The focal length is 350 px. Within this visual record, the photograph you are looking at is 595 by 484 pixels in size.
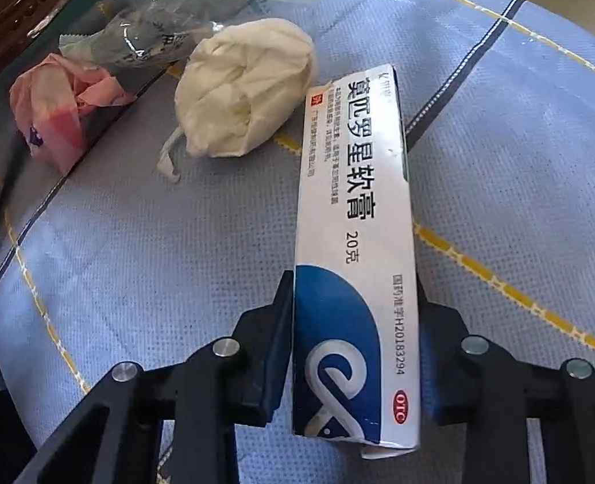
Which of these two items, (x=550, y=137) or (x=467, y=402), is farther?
(x=550, y=137)

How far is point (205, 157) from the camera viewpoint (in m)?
0.165

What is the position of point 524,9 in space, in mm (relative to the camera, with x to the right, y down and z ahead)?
(146, -151, 159)

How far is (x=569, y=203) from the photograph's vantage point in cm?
11.7

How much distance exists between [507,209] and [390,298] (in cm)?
7.2

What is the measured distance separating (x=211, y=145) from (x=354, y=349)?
9.8 cm

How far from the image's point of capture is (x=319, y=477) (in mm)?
108

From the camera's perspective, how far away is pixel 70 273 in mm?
160

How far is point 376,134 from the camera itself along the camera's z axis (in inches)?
4.40

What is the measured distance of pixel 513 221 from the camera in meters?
0.122

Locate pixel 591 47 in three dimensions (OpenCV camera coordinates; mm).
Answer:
(184, -119, 139)

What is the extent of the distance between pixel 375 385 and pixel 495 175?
0.330 ft

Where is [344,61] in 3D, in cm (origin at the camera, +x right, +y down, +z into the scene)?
(2.3, -9.4, 16.7)

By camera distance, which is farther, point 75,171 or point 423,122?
point 75,171

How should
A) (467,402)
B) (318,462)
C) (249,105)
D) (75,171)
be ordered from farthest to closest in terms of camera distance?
(75,171) > (249,105) > (318,462) > (467,402)

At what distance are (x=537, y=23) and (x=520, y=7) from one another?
0.019m

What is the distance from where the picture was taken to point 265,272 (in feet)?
0.456

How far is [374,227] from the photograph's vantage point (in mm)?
102

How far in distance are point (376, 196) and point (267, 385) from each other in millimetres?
63

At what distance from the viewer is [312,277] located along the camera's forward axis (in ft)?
0.357

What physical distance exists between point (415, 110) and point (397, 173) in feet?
0.210

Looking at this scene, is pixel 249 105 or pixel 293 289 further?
pixel 249 105

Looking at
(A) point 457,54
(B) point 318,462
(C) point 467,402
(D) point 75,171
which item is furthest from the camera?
(D) point 75,171
